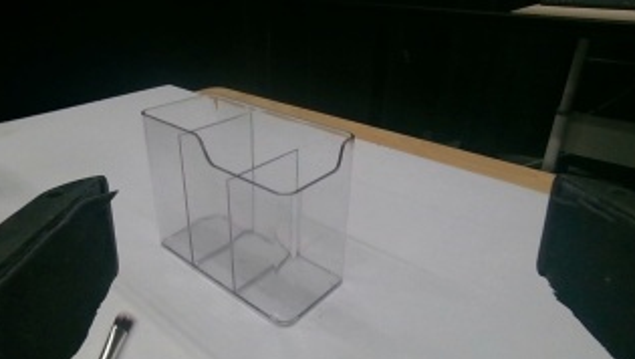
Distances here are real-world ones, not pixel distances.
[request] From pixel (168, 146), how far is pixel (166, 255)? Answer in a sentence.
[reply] My estimate is 8.8 centimeters.
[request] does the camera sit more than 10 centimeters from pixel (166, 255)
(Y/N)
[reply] Y
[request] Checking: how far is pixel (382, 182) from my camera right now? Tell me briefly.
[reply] Roughly 42.2 centimeters.
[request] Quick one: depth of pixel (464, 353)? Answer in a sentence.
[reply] It's about 24.5 centimeters away.
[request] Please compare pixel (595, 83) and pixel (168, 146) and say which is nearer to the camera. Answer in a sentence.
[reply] Pixel (168, 146) is closer to the camera.
